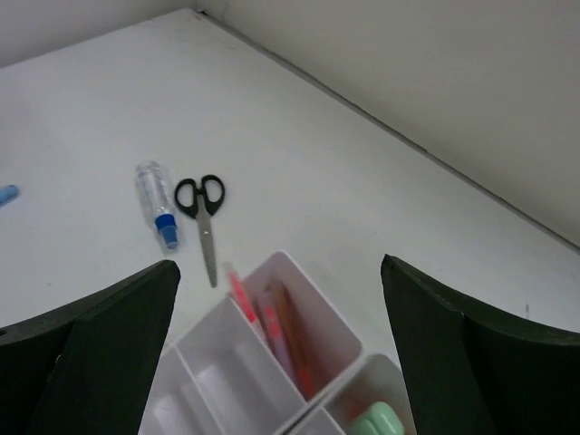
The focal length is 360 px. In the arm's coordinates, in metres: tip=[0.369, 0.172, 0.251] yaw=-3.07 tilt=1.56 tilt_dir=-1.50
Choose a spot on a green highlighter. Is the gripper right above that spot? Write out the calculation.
Green highlighter: pixel (376, 420)
Where the gripper would land: (273, 363)
Offset right in the picture ≈ 0.062 m
Offset up in the picture ≈ -0.039 m
Picture right, in the arm's axes = (cos(yaw), sin(yaw)) = (cos(-3.07), sin(-3.07)) = (-0.997, -0.072)
Picture up, in the arm's axes = (-sin(yaw), cos(yaw)) = (0.072, -0.997)
Move = offset right × picture right + offset up × picture up = 0.062 × (-0.997, -0.072) + (-0.039) × (0.072, -0.997) = (-0.065, 0.034) m
New position = tip + move = (0.369, 0.172) + (-0.065, 0.034) = (0.304, 0.206) m
Length of the move = √((-0.065)² + 0.034²) = 0.073 m
Lined up (within 0.02 m)? 0.073 ≥ 0.02, so no
